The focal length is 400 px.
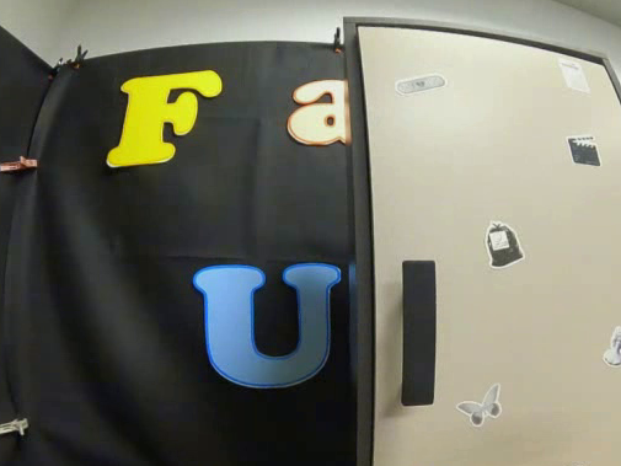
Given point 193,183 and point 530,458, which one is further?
point 193,183

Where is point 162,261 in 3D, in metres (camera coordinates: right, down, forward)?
(-0.335, 0.064, 0.848)

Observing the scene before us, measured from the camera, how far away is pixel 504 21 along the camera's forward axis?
3.619 ft

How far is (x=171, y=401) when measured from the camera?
775mm

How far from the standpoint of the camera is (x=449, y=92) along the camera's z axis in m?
0.420

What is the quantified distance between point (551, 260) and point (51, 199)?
3.385ft

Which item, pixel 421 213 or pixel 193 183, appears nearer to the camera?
pixel 421 213

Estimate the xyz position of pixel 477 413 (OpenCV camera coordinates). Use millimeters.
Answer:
(178, 208, 343)

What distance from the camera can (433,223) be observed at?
388 mm

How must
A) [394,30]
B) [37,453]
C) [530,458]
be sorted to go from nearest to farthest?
1. [530,458]
2. [394,30]
3. [37,453]

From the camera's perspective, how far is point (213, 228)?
2.871 feet

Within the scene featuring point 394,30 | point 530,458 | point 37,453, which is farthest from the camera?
point 37,453

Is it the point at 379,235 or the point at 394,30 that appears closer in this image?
the point at 379,235

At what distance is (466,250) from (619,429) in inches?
13.33

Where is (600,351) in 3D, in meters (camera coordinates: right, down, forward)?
(0.335, 0.136, 0.342)

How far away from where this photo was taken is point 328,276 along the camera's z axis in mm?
852

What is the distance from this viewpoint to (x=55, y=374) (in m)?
0.747

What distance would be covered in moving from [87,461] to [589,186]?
1187 mm

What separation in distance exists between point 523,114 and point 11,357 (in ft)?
3.667

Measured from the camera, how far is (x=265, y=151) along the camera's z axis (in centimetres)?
93.4

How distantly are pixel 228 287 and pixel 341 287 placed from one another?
0.248 meters

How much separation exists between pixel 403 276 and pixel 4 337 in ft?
2.988

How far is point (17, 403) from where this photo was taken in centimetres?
66.8
